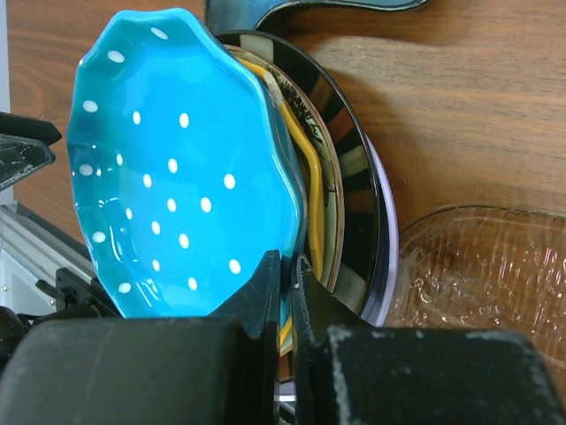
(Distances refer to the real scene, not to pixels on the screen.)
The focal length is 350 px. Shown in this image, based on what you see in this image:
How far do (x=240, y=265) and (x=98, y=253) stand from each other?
12.9 centimetres

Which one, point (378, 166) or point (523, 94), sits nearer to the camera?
point (378, 166)

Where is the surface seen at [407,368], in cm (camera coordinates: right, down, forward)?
(1.1, 1.4, 3.1)

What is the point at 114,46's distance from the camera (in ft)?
0.61

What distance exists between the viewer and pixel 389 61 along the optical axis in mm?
210

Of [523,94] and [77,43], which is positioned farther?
[77,43]

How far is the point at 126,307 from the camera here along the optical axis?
0.774 feet

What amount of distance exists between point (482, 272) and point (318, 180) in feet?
0.40

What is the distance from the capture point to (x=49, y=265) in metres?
0.49

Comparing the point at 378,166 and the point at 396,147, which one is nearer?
the point at 378,166

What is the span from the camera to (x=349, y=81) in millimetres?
224

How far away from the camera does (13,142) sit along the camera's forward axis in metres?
0.18

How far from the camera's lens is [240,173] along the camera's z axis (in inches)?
6.47

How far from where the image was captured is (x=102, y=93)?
0.698 feet

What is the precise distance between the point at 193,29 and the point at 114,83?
0.292ft

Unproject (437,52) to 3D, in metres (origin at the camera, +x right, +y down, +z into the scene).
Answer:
(0.083, -0.094, 0.195)

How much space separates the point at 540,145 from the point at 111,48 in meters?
0.23
